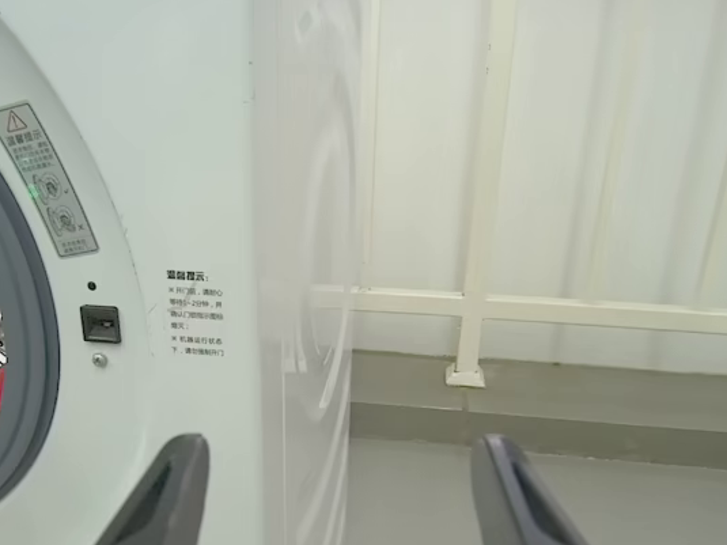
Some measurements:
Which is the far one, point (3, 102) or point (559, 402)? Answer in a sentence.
For point (3, 102) versus point (559, 402), the deeper object is point (559, 402).

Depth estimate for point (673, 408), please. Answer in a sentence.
The depth of point (673, 408) is 118.3 centimeters.

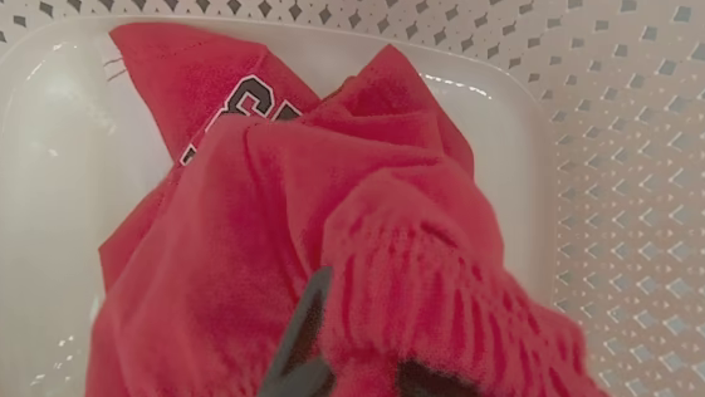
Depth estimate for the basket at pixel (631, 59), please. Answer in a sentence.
The depth of the basket at pixel (631, 59) is 17.3 centimeters.

